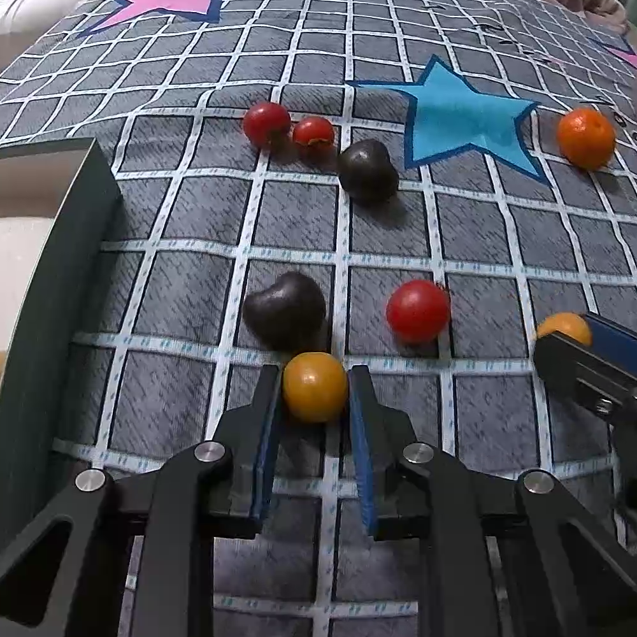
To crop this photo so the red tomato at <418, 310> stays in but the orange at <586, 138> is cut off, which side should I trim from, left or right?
Right.
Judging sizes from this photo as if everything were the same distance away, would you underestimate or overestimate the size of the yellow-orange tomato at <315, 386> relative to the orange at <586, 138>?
Overestimate.
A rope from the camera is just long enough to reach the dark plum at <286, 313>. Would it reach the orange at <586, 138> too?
No.
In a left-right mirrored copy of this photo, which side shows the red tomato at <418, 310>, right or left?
Left.
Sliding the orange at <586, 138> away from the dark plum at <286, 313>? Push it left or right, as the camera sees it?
Right.
